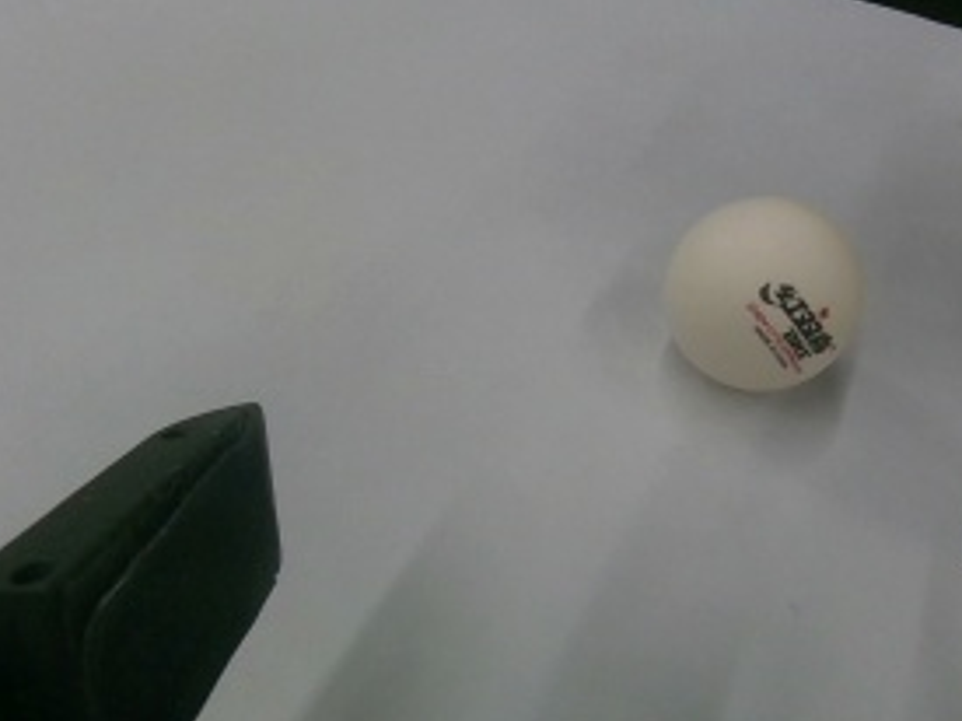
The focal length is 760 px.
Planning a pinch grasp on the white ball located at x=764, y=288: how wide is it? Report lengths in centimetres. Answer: About 3.7 cm, judging by the image.
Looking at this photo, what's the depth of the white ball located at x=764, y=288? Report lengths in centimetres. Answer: 14.1 cm or so.
